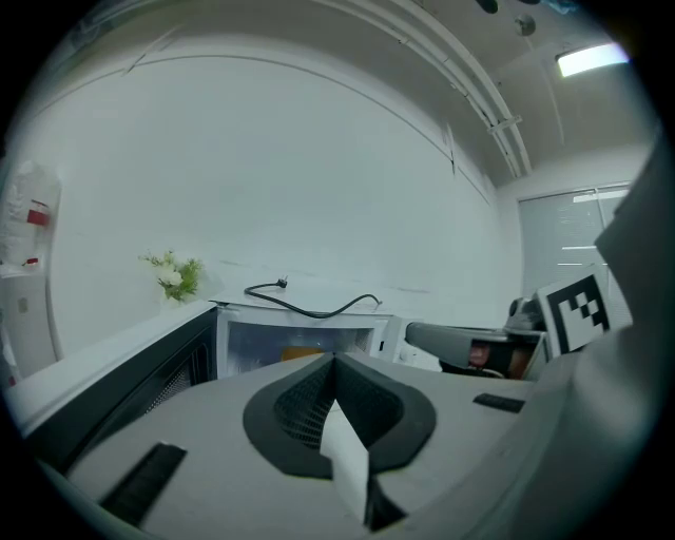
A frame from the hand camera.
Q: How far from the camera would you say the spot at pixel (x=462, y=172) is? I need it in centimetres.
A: 116.6
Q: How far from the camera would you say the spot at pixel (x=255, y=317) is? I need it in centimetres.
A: 23.9
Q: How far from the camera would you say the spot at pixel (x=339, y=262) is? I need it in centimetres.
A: 64.8
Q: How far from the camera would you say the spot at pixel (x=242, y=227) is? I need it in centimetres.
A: 50.9
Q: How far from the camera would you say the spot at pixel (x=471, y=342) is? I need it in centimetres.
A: 9.7
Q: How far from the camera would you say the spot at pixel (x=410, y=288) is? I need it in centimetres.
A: 80.5
